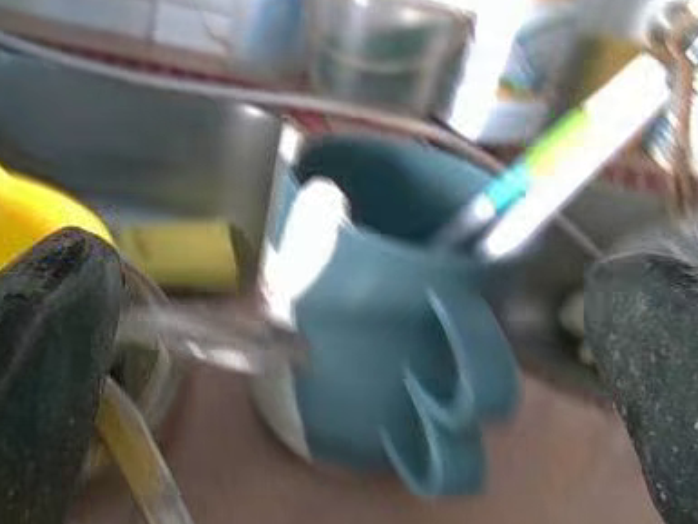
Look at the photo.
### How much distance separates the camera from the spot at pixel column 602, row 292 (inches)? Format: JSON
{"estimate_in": 4.1}

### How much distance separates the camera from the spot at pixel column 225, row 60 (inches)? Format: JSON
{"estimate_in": 24.9}

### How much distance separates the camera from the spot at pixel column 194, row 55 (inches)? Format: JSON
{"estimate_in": 24.9}

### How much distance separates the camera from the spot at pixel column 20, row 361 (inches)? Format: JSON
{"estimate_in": 2.6}

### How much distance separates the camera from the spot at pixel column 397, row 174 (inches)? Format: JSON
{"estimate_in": 10.7}

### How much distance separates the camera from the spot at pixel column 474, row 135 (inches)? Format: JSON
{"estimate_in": 23.0}

